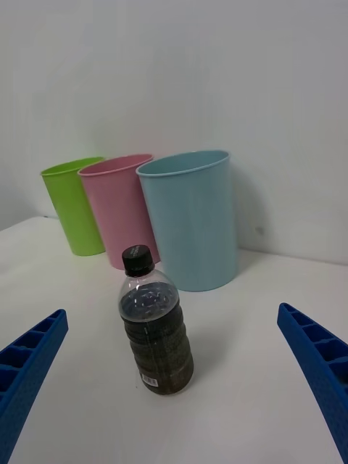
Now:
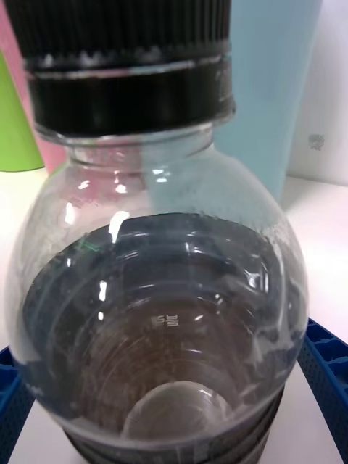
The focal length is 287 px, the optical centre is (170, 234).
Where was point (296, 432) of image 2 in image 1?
[212, 367]
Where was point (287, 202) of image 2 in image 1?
[243, 267]
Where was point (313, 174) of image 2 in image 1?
[263, 249]
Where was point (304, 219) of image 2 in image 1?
[249, 277]
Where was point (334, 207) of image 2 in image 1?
[269, 269]
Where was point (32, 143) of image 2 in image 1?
[97, 237]
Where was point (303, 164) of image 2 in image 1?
[256, 243]
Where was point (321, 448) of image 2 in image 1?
[220, 371]
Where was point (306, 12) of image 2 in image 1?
[218, 192]
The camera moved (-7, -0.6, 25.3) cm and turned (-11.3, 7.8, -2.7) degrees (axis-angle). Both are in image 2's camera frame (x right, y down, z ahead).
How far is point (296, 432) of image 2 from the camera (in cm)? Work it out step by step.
Same point in image 1: (212, 367)
Lens distortion: too large to triangulate
Depth by eye: about 14.7 cm
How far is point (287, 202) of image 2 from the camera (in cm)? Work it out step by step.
Same point in image 1: (243, 267)
Lens distortion: small
With the camera's turn undone = (243, 267) rotated by (11.3, -7.8, 2.7) degrees = (202, 212)
Parallax in x = 202 - 287 = -85 px
Pixels from centre = 202 - 170 = 32 px
Depth = (focal length * move right - pixels from centre * move ahead) / parallax = (287 * (-7) - 32 * 25.3) / (-85) = (-2009 - 809.6) / (-85) = -2818.6 / (-85) = 33.2 cm
